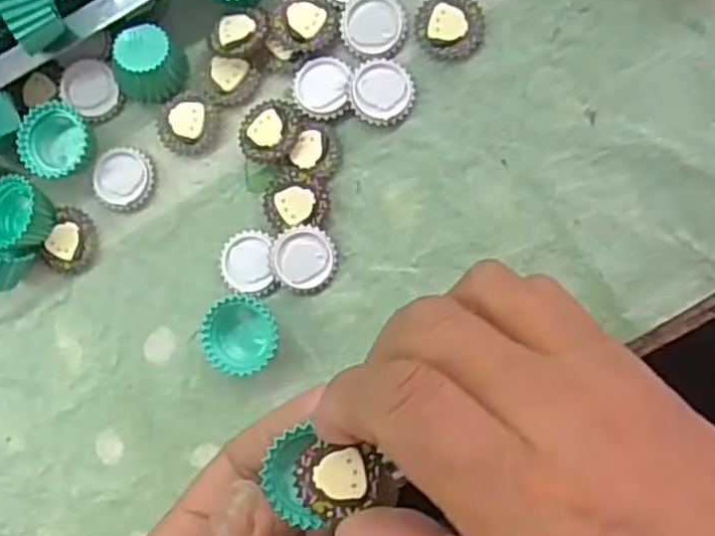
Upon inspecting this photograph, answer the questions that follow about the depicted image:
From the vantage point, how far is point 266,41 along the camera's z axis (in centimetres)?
30.9

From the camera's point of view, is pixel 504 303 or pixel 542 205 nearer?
pixel 504 303

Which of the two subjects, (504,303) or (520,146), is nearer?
(504,303)

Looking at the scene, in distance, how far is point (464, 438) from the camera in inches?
6.55

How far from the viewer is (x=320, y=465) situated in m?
0.22

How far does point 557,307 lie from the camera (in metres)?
0.20

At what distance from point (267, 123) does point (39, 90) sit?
4.42 inches

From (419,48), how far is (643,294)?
0.14 m

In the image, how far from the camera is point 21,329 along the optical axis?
0.32 m

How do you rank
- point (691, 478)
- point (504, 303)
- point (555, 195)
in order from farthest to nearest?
point (555, 195) > point (504, 303) > point (691, 478)

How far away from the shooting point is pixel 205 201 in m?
0.32

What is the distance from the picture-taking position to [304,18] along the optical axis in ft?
1.00

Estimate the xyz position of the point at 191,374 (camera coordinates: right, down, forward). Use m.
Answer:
(-0.072, 0.046, 0.310)

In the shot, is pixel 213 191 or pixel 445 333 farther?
pixel 213 191

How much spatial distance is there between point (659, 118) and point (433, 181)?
94 mm

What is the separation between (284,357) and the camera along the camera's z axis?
11.99 inches

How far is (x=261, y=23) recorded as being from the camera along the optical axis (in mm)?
308

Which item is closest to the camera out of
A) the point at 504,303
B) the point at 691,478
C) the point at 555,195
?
the point at 691,478

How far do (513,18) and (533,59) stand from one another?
20 mm

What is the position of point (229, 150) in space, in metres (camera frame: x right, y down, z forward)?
(-0.056, -0.052, 0.313)

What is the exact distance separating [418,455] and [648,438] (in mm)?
56

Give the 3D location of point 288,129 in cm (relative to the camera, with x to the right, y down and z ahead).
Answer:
(-2.9, -5.9, 30.3)
